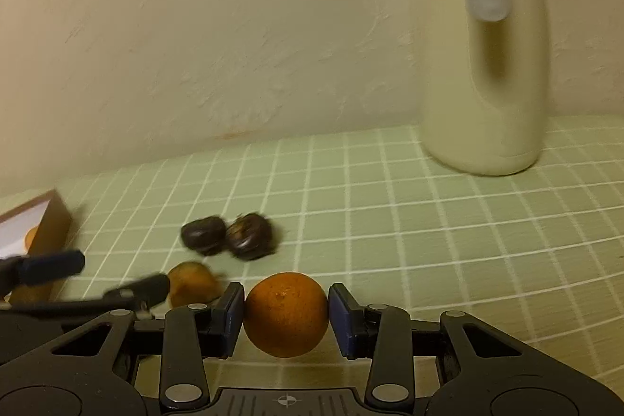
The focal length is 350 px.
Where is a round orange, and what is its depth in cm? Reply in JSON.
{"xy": [286, 314], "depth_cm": 12.5}
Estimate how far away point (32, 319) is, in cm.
11.2
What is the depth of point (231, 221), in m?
0.312
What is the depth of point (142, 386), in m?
0.178
